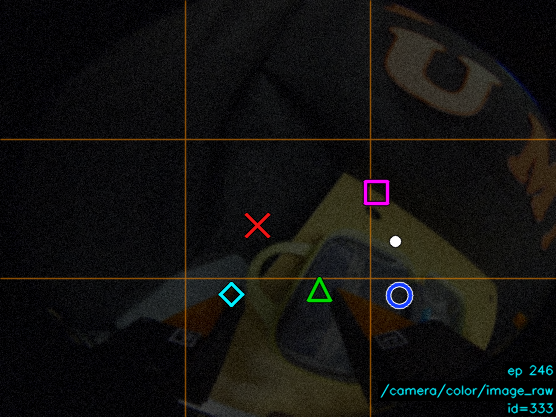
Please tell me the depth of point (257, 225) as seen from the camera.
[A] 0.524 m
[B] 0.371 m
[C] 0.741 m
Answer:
[C] 0.741 m
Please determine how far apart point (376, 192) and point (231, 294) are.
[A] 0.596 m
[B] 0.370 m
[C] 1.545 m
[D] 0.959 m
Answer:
[A] 0.596 m
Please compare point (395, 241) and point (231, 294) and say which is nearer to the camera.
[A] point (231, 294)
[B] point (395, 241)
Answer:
[A] point (231, 294)
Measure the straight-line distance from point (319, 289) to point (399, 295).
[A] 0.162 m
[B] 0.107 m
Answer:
[A] 0.162 m
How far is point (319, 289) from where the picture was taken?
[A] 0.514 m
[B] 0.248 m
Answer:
[B] 0.248 m
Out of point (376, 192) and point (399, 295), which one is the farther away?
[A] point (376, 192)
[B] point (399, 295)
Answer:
[A] point (376, 192)
